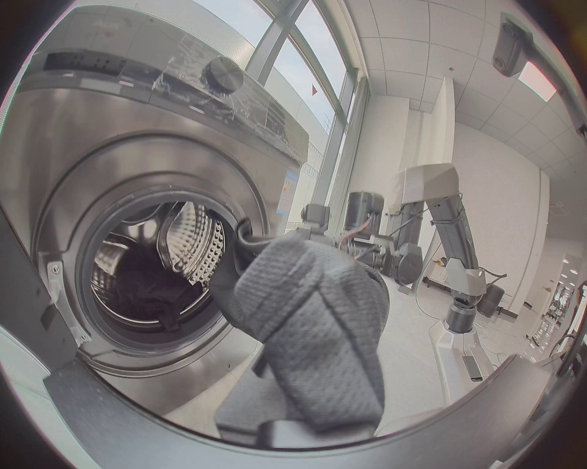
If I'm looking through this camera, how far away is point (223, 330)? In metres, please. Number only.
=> 0.361
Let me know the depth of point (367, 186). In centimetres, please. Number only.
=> 221.8
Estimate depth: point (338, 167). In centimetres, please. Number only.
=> 204.4
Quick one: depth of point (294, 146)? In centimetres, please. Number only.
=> 34.5
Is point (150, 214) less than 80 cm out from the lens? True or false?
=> True.
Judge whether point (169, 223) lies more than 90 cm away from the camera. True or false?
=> False.
